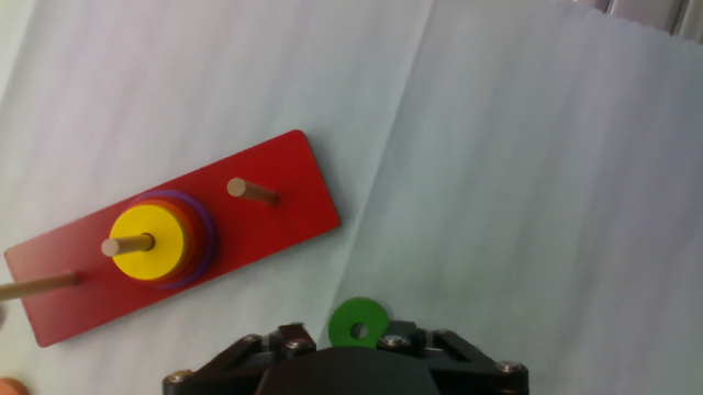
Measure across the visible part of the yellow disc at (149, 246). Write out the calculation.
Actual size ~ 3.6 cm
Opposite edges: (149, 205), (149, 280)
Size in the image = 280 - 205 = 75 px
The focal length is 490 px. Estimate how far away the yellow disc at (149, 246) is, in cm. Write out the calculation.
Distance from the camera = focal length * actual size / size in the image = 490 * 3.6 / 75 = 23.5 cm
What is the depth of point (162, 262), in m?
0.240
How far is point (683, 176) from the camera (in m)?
0.274
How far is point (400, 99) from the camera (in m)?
0.280
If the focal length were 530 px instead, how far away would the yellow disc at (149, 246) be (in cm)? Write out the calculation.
Distance from the camera = focal length * actual size / size in the image = 530 * 3.6 / 75 = 25.4 cm
